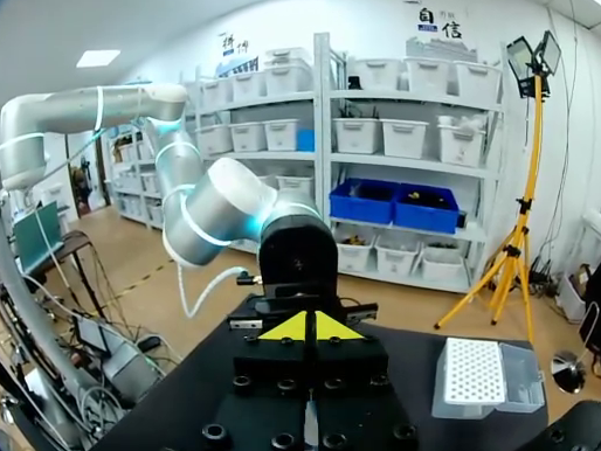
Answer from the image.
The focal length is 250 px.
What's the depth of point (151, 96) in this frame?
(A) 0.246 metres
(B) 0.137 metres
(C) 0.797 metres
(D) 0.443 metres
(D) 0.443 metres
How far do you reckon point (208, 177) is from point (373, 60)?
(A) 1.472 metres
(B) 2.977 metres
(A) 1.472 metres
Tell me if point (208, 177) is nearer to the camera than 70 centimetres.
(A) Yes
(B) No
(A) Yes
